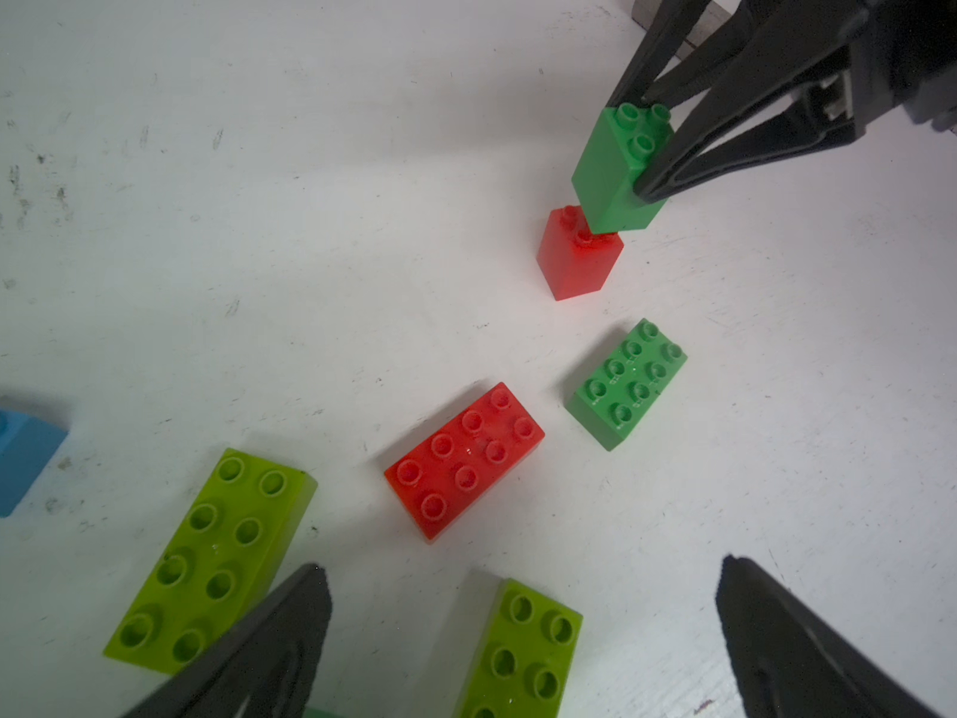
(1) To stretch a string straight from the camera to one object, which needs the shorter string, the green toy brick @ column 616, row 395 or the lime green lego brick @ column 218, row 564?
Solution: The lime green lego brick
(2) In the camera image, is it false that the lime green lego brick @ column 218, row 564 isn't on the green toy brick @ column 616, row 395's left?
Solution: Yes
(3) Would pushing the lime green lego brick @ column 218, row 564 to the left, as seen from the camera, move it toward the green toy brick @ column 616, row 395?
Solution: No
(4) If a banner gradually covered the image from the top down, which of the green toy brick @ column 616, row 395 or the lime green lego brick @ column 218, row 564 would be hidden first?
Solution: The green toy brick
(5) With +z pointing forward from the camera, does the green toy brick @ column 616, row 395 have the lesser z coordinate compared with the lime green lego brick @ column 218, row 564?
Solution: No
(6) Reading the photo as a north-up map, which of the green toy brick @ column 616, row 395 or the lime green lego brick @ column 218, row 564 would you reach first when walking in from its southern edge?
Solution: The lime green lego brick
